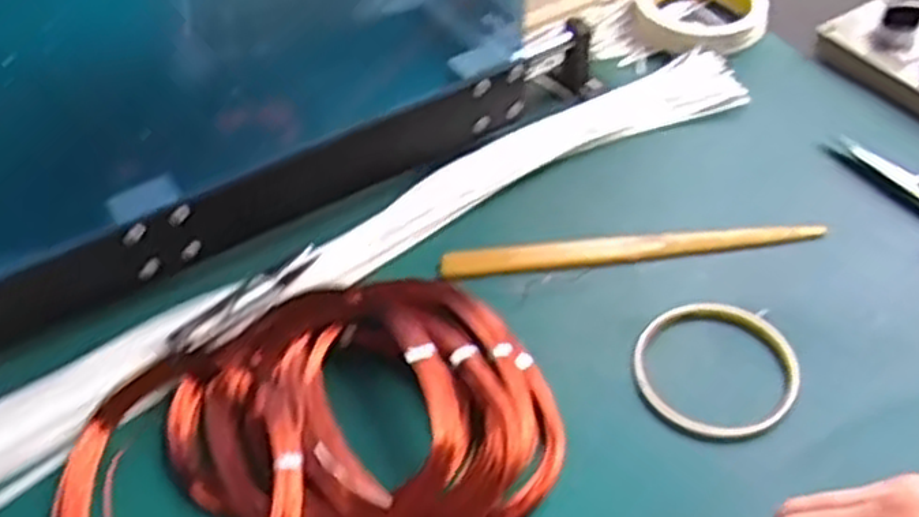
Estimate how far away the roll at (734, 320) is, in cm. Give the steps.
Edges: (631, 372), (800, 372)
True span ≈ 9.0 cm
Apparent span = 800 − 631 = 169 px
Focal length ≈ 940 px
Depth = focal length × true span ÷ apparent span = 940 × 9.0 ÷ 169 = 50.1 cm
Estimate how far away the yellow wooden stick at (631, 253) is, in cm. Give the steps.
Edges: (437, 267), (827, 231)
True span ≈ 23.3 cm
Apparent span = √((827 − 437)² + (267 − 231)²) = 392 px
Depth = focal length × true span ÷ apparent span = 940 × 23.3 ÷ 392 = 55.9 cm
